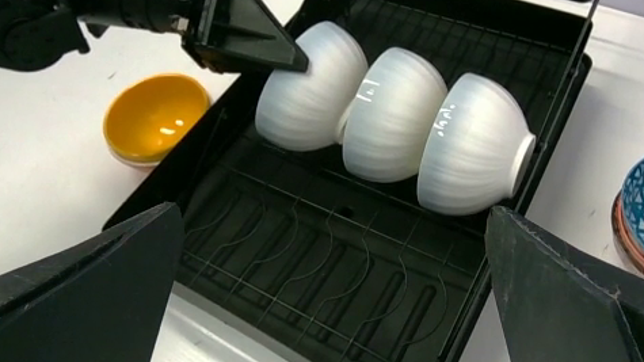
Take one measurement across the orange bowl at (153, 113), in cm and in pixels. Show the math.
Physical size ≈ 11.5 cm
Edge pixels: (114, 155), (187, 77)
Size in pixels = √((187 - 114)² + (155 - 77)²) = 107 px
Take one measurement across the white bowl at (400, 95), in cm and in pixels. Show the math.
Physical size ≈ 10.9 cm
Edge pixels: (368, 179), (415, 54)
Size in pixels = √((415 - 368)² + (179 - 54)²) = 134 px
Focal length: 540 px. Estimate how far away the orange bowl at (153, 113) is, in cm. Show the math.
Depth = focal length · physical size / size in pixels = 540 · 11.5 / 107 = 58.0 cm
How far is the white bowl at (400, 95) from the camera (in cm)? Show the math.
Depth = focal length · physical size / size in pixels = 540 · 10.9 / 134 = 43.9 cm
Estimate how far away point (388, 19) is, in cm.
63.6
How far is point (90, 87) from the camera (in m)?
0.686
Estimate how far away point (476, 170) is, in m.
0.398
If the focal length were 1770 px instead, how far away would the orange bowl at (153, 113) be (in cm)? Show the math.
Depth = focal length · physical size / size in pixels = 1770 · 11.5 / 107 = 190.2 cm
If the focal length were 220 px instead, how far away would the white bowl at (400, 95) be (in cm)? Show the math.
Depth = focal length · physical size / size in pixels = 220 · 10.9 / 134 = 17.9 cm
